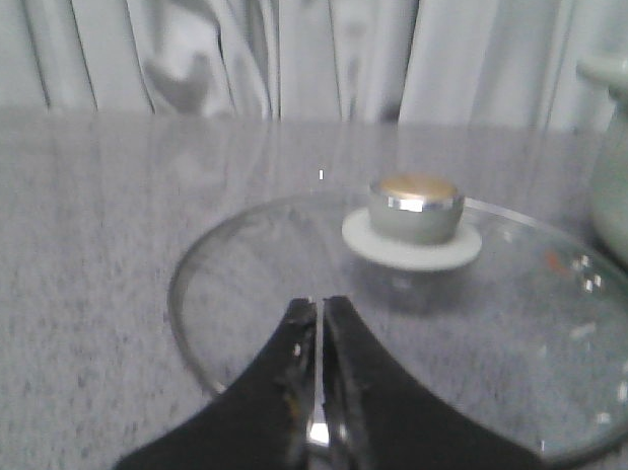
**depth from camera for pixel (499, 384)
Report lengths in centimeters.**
21.5 cm

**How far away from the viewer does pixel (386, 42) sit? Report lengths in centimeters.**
57.9 cm

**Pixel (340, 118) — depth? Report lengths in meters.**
0.636 m

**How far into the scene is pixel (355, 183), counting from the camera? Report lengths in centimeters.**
42.5 cm

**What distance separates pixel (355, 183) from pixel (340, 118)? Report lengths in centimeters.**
23.7 cm

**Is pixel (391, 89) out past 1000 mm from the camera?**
no

